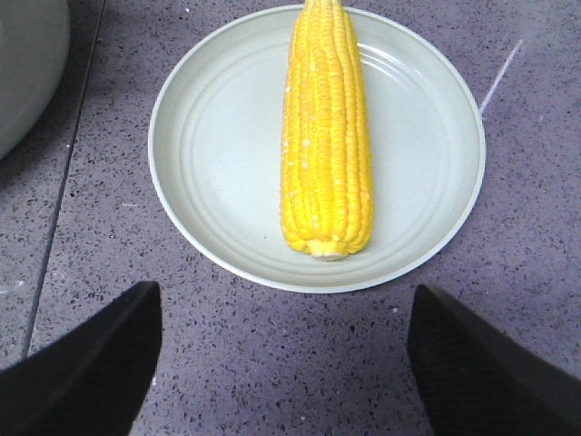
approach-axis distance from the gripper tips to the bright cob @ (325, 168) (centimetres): 12
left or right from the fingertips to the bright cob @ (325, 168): right
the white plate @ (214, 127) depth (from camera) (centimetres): 29
